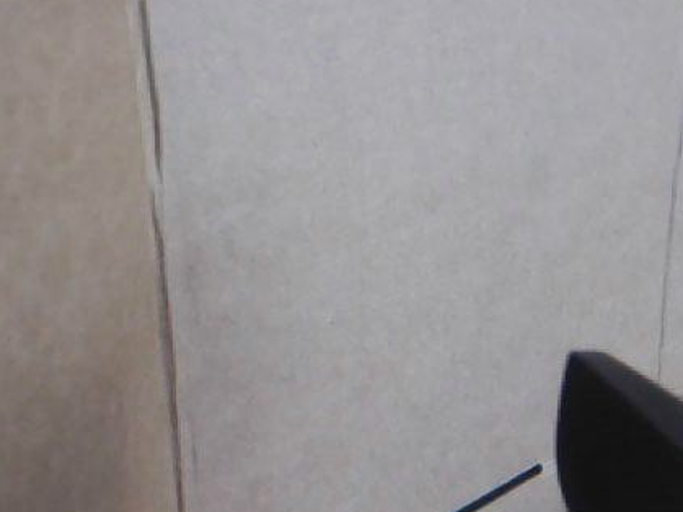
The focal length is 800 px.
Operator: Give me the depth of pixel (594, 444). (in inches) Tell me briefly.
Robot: The distance between the lens and pixel (594, 444) is 4.4in.
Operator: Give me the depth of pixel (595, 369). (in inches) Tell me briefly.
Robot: The distance between the lens and pixel (595, 369) is 4.5in.
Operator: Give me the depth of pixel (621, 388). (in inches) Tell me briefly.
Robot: The distance between the lens and pixel (621, 388) is 4.2in.
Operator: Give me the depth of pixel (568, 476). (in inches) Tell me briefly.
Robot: The distance between the lens and pixel (568, 476) is 4.8in.
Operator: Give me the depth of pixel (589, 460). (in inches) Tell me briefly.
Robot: The distance between the lens and pixel (589, 460) is 4.5in.
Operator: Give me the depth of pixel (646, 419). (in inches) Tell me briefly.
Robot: The distance between the lens and pixel (646, 419) is 3.9in.
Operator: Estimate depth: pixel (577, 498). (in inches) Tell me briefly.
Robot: Looking through the camera, pixel (577, 498) is about 4.7in away.
